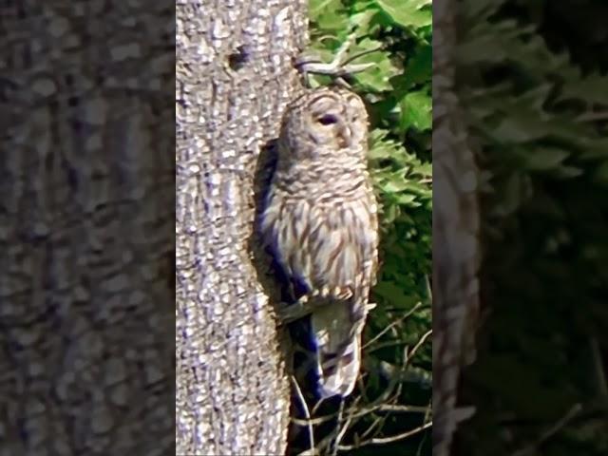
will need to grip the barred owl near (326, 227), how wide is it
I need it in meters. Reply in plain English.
0.17 metres
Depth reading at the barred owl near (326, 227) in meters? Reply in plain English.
Somewhere near 2.17 metres.
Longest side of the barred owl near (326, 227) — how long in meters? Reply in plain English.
It measures roughly 0.46 metres.
